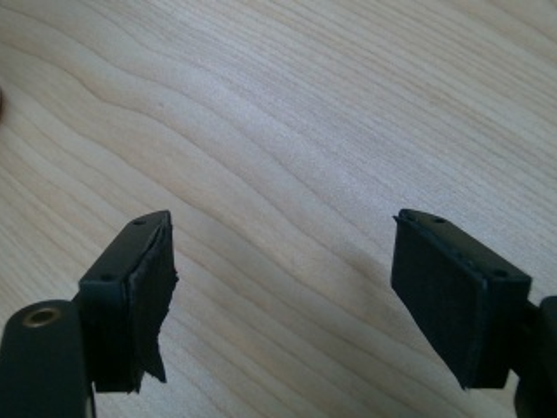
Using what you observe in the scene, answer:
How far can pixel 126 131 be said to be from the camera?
5.29 inches

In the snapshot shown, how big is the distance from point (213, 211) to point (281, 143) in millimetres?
33

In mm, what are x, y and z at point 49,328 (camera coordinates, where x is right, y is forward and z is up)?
(-37, 59, -19)

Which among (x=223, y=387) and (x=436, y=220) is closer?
(x=436, y=220)

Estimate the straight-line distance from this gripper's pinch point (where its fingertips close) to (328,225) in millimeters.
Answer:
18

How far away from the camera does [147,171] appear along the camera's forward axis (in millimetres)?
130

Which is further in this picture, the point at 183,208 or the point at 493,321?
the point at 183,208

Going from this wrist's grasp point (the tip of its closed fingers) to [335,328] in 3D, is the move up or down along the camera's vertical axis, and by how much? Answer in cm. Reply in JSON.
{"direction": "down", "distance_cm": 2.9}

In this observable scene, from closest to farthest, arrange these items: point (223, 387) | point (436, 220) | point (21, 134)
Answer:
point (436, 220) < point (223, 387) < point (21, 134)

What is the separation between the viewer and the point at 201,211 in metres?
0.125

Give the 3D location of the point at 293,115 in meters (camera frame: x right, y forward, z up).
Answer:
(0.005, 0.134, 0.033)

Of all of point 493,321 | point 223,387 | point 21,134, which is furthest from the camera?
point 21,134

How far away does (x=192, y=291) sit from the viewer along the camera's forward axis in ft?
0.389

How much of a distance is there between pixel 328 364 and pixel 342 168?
2.43 inches

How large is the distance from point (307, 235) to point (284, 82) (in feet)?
0.186

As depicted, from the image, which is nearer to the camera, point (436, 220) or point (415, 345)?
point (436, 220)

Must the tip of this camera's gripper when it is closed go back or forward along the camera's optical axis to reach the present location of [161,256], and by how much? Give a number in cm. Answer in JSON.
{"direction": "back", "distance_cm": 3.1}

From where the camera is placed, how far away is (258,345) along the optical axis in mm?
114

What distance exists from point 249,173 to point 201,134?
0.023 meters

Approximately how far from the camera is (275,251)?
12.1cm

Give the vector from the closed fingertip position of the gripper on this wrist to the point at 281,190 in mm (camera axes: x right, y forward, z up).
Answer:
(0, 14, 13)

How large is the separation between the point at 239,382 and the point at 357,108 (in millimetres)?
97

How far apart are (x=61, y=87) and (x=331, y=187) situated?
11.0 cm

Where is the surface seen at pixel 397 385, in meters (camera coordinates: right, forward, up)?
(0.034, 0.110, -0.050)

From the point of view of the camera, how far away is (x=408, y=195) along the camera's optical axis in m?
0.125

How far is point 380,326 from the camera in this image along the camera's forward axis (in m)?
0.115

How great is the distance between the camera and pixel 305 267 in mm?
120
